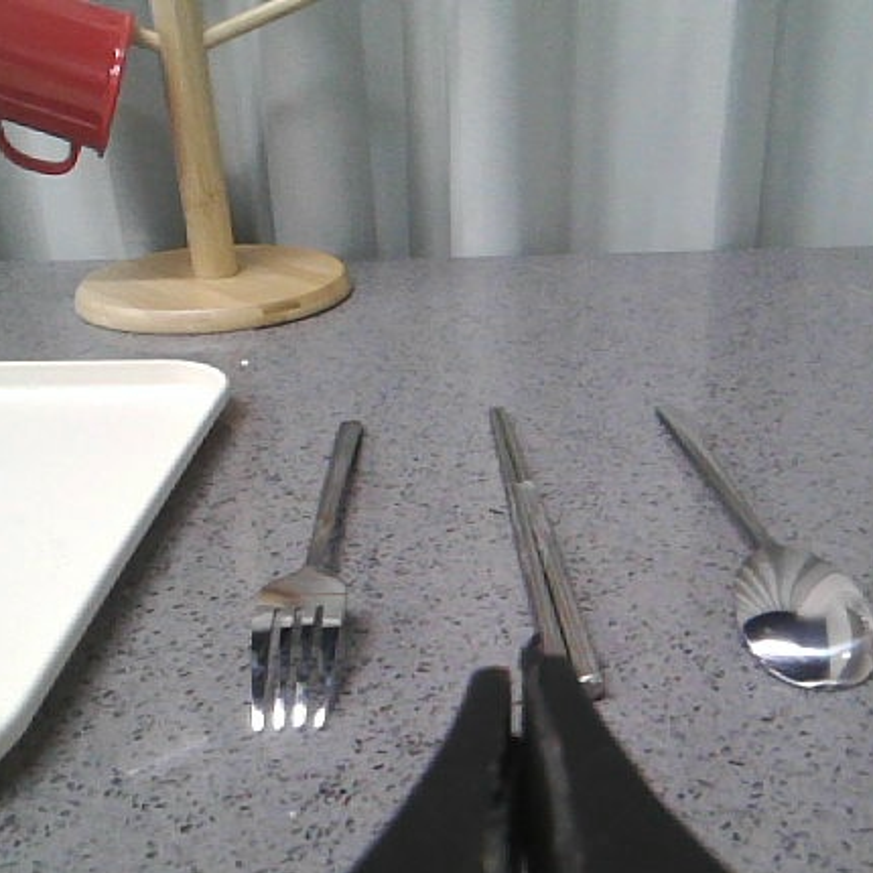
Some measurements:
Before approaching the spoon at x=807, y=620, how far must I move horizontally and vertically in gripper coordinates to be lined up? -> right 7.6 cm, down 6.1 cm
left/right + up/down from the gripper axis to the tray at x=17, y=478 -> left 18.1 cm, down 6.2 cm
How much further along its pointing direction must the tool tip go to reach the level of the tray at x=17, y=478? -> 23.9 cm
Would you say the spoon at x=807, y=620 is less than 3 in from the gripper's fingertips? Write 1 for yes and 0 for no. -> 0
